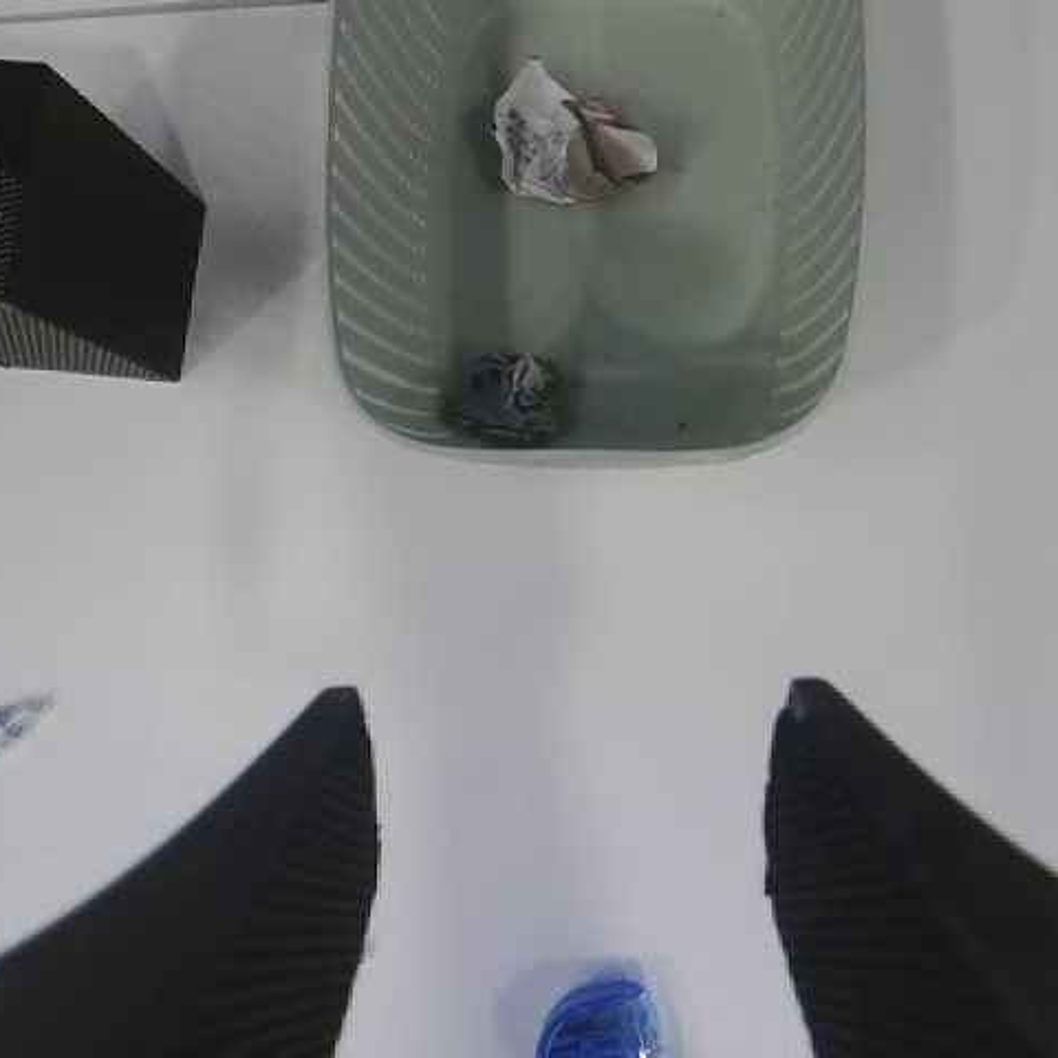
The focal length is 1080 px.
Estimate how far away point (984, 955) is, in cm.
6.9
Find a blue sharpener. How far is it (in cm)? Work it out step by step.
Pixel: (596, 1026)
Edge pixels: (549, 1012), (655, 1012)
Apparent size = 655 − 549 = 106 px
Physical size ≈ 3.5 cm
Distance = focal length × physical size / apparent size = 1080 × 3.5 / 106 = 35.7 cm
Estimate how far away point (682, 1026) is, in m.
0.365
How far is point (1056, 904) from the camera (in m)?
0.076
